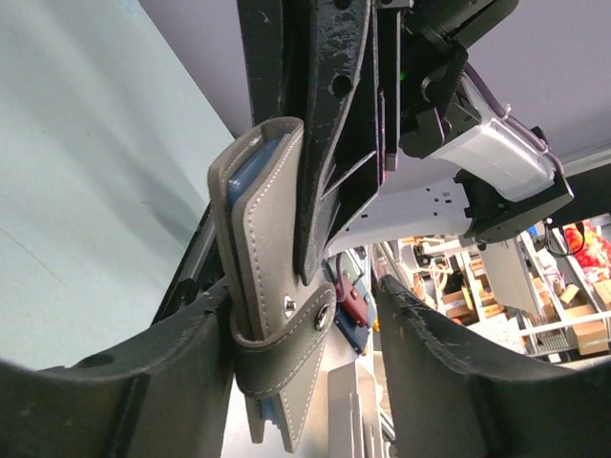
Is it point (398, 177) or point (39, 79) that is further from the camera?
point (398, 177)

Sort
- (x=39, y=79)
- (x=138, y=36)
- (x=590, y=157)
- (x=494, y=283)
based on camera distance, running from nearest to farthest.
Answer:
(x=39, y=79), (x=138, y=36), (x=590, y=157), (x=494, y=283)

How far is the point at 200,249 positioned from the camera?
54.6 cm

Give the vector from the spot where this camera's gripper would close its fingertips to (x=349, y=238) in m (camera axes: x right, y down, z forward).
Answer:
(0.052, -0.008, 0.351)

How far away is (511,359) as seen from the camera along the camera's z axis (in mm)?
71

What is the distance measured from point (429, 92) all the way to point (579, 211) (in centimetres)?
80.5

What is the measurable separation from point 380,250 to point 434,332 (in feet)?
4.462

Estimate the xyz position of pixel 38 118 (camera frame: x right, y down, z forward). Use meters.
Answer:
(-0.256, -0.106, 0.398)

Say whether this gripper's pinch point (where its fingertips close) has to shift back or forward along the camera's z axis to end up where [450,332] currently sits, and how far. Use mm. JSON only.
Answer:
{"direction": "back", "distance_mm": 60}

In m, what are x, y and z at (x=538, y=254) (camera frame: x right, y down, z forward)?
(2.343, 0.254, 4.034)

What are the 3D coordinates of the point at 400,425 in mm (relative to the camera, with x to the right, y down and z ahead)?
(25, 51, 105)

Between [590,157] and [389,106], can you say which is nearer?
[389,106]

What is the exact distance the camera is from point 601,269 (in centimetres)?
370.4

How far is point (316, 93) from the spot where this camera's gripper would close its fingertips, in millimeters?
78

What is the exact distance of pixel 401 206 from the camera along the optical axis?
1.631ft

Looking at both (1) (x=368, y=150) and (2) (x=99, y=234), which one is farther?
(2) (x=99, y=234)

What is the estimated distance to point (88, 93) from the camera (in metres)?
0.466

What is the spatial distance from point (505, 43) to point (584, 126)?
9.13 inches

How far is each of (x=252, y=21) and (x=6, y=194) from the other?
11.49 inches

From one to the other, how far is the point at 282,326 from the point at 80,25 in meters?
0.519

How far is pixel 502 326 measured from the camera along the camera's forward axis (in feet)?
11.855

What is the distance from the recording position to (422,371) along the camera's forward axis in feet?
0.271

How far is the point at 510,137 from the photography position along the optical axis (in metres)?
0.369

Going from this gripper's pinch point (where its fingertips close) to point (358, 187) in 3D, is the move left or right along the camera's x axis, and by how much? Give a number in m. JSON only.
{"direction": "right", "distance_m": 0.025}

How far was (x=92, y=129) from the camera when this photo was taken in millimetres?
454

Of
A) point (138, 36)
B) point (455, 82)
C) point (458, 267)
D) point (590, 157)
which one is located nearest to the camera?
point (455, 82)

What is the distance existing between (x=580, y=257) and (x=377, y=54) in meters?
4.512
